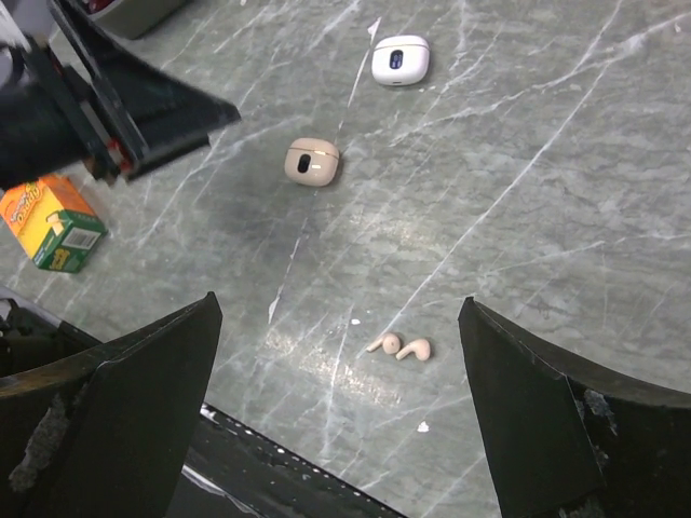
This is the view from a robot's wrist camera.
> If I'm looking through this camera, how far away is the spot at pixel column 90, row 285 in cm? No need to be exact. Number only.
51
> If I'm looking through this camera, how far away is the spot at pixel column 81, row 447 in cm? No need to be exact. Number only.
8
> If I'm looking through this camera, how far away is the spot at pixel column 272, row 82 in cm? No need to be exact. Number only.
46
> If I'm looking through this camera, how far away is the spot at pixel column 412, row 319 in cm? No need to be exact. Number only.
37
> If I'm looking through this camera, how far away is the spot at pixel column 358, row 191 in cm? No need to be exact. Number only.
41
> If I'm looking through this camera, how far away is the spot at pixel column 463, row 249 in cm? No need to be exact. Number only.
37
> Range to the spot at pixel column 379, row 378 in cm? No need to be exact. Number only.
37
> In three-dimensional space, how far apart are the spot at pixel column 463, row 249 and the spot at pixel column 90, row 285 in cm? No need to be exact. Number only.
44
